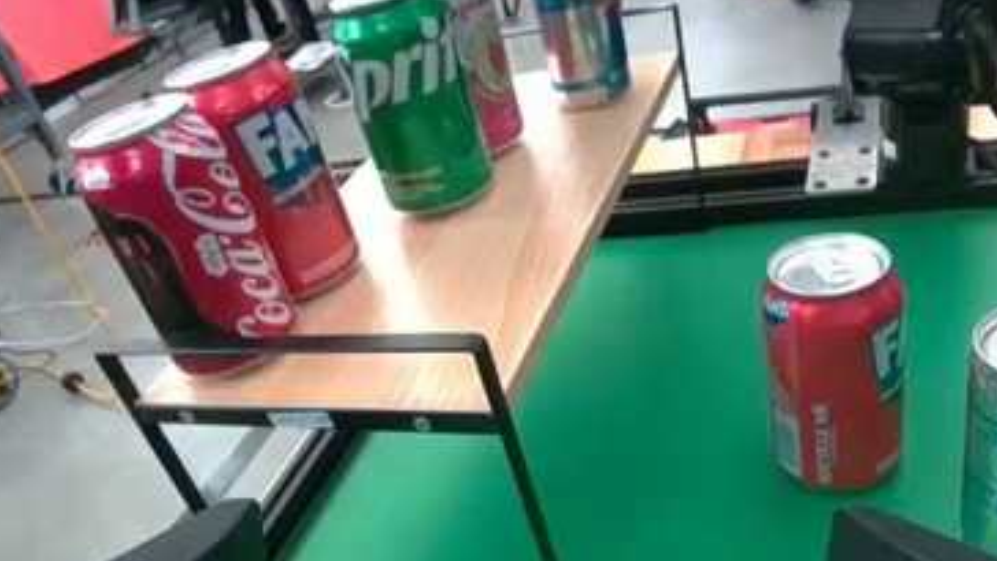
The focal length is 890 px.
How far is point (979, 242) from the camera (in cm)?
60.0
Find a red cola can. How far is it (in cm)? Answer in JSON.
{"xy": [834, 291], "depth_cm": 39.5}
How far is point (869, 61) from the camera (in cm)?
59.8
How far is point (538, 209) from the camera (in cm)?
48.4
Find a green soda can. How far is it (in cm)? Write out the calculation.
Pixel: (395, 25)
Endpoints: (358, 109), (466, 77)
Size in pixels = sqrt((466 - 358)**2 + (109 - 77)**2) = 113 px
True size ~ 6.0 cm
Distance from the camera = focal length * true size / size in pixels = 890 * 6.0 / 113 = 47.3 cm
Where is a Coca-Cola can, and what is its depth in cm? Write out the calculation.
Pixel: (160, 176)
Endpoints: (124, 108), (238, 335)
Size in pixels = sqrt((238 - 124)**2 + (335 - 108)**2) = 254 px
True size ~ 10.9 cm
Distance from the camera = focal length * true size / size in pixels = 890 * 10.9 / 254 = 38.2 cm
